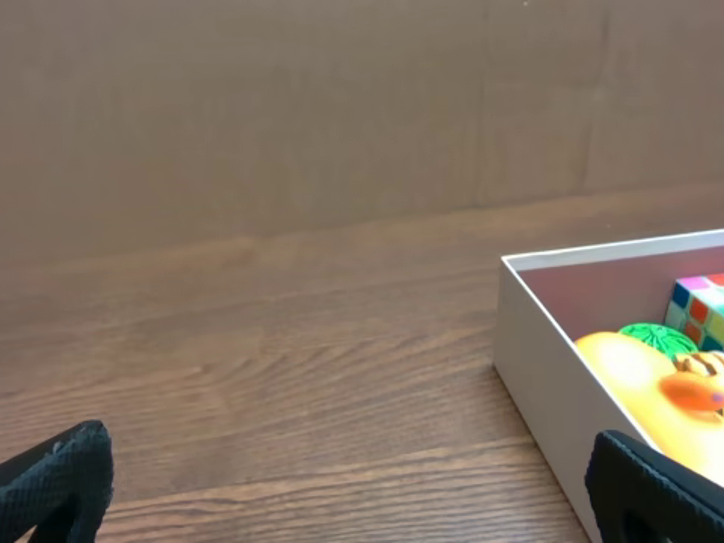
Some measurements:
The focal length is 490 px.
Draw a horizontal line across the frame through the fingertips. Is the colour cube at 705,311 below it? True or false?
False.
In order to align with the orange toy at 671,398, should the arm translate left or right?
Should be right.
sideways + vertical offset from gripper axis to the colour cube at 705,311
The gripper should go 23.3 centimeters right and 9.2 centimeters down.
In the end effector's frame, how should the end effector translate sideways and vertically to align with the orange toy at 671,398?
The in-plane displacement from the gripper axis to the orange toy at 671,398 amounts to 15.7 centimeters right and 8.8 centimeters down.
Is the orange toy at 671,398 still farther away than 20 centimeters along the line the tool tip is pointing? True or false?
false
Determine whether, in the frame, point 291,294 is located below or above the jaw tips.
In the frame, point 291,294 is above the jaw tips.
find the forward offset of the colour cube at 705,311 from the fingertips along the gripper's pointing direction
I'd say 20.7 centimeters.
